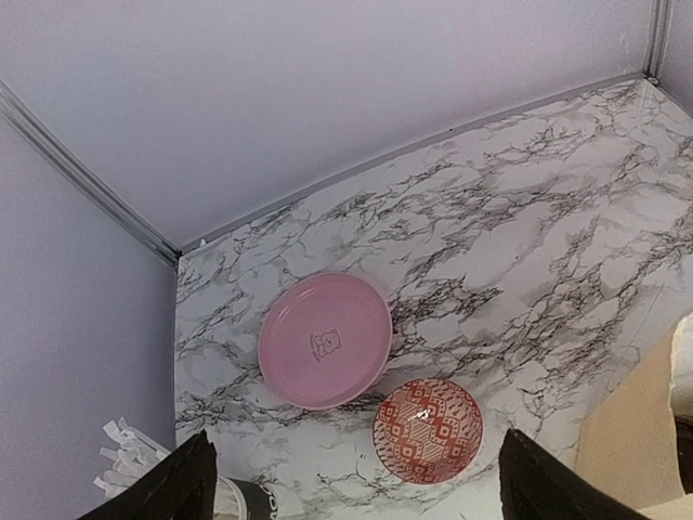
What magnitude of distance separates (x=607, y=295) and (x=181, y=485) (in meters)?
0.50

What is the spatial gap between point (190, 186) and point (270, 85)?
10.03 inches

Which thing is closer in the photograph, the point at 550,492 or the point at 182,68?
the point at 550,492

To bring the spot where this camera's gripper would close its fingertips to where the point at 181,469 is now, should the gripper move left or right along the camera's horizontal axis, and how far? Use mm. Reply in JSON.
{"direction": "left", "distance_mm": 43}

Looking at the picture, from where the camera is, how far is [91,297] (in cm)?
50.6

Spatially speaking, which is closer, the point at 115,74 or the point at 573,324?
the point at 573,324

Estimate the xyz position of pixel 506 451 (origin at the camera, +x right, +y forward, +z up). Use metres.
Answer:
(0.043, 0.088, -0.052)

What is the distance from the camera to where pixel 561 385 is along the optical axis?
14.62 inches

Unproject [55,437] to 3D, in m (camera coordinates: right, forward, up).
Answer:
(-0.402, 0.344, -0.229)

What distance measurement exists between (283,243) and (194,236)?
0.25 m

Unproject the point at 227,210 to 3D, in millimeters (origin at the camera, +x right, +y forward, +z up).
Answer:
(-256, 712, 116)

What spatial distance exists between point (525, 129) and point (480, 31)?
194 millimetres

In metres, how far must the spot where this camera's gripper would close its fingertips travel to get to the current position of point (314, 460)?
0.39

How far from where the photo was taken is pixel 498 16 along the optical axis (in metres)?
0.48

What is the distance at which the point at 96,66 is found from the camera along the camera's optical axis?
40.8cm

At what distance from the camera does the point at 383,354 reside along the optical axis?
0.45 meters

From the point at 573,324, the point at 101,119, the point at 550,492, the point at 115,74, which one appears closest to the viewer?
the point at 550,492

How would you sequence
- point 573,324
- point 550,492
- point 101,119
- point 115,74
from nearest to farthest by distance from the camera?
point 550,492 → point 573,324 → point 115,74 → point 101,119

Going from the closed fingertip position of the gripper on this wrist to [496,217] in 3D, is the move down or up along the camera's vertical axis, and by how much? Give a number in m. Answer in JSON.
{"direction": "up", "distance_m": 0.128}

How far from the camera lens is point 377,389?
1.482ft

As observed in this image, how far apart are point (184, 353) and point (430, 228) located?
18.50 inches

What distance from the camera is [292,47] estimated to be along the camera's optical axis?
481 millimetres

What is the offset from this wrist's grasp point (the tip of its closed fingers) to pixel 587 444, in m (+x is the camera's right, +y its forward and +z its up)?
(0.247, 0.209, -0.134)

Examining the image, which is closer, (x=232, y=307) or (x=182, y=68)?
(x=182, y=68)

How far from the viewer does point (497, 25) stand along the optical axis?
0.49m

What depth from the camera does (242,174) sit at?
65.2 centimetres

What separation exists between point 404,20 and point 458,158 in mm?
253
